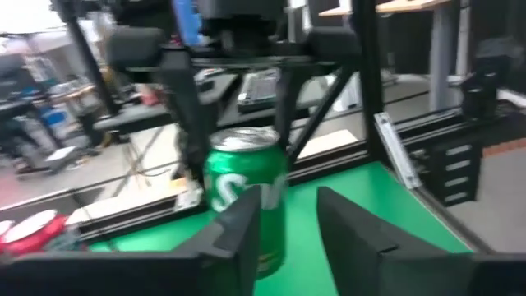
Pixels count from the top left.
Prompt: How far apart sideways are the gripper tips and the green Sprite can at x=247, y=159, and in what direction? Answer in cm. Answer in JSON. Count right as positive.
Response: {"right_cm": -2}

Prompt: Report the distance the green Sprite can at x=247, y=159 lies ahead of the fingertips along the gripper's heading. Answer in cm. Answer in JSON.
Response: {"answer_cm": 8}

